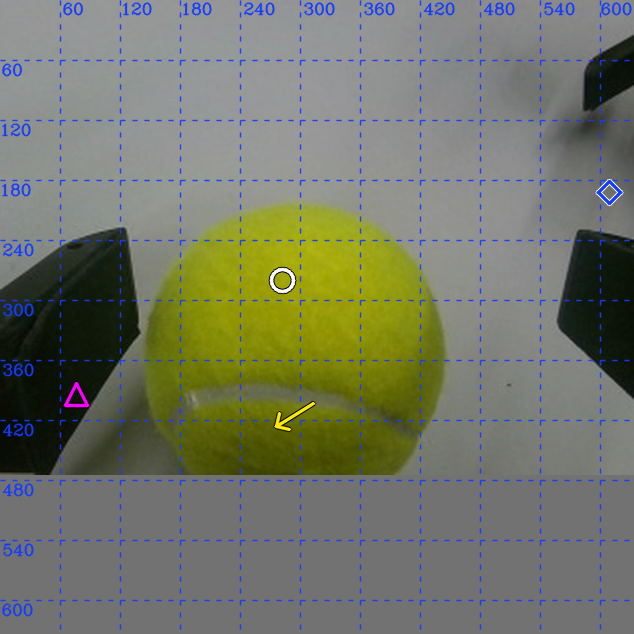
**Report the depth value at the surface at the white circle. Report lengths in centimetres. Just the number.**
7.4

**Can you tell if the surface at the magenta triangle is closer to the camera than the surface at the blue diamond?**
yes

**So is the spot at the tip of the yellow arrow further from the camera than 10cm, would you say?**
no

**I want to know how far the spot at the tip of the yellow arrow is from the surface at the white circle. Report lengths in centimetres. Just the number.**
2.4

